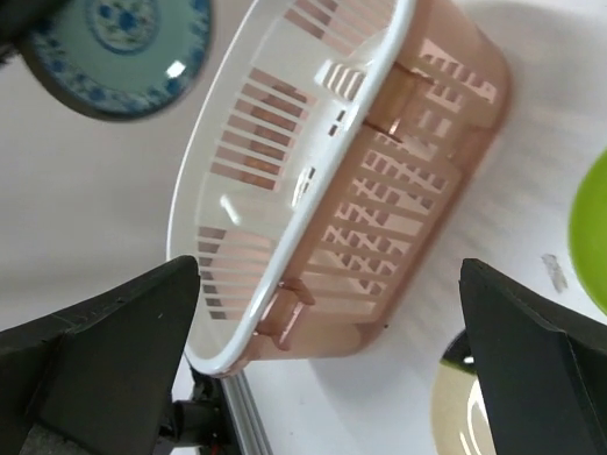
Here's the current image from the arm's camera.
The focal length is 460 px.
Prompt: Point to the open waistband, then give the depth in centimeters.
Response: not visible

Prompt: Do you have the held plate in sight?
Response: yes

